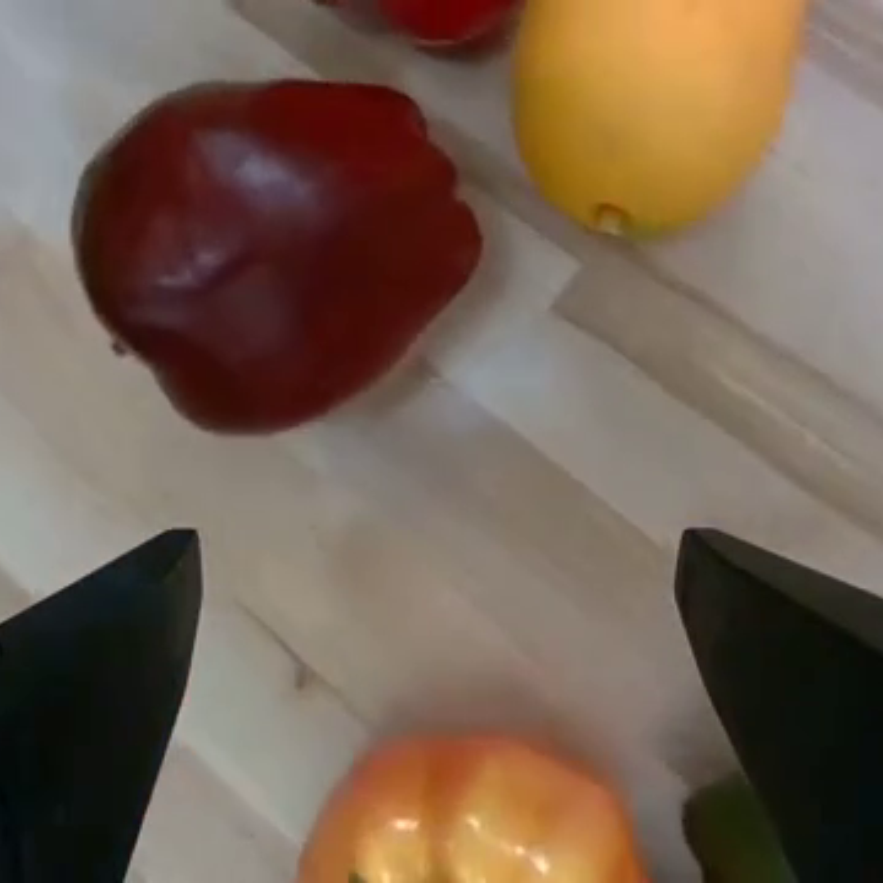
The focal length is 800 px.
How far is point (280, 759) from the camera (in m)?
0.231
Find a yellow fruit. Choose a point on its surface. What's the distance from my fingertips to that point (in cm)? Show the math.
Where the fingertips would meet: at (462, 572), depth ≈ 10.9 cm
Yellow fruit: at (651, 77), depth ≈ 14.8 cm
Ahead = object depth - fingertip depth = 14.8 - 10.9 = 3.9 cm
Right of the fingertips ≈ 3.9 cm
Down from the fingertips ≈ -8.5 cm
Distance = sqrt(ahead^2 + right^2 + down^2) = sqrt(3.9^2 + 3.9^2 + (-8.5)^2) = 10.1 cm
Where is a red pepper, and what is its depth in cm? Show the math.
Location: (275, 231)
Edge pixels: (117, 339), (426, 134)
Size in the image = sqrt((426 - 117)^2 + (339 - 134)^2) = 371 px
Real size ≈ 7.8 cm
Depth = focal length * real size / size in the image = 800 * 7.8 / 371 = 16.8 cm
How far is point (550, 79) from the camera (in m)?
0.157
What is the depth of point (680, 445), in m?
0.199
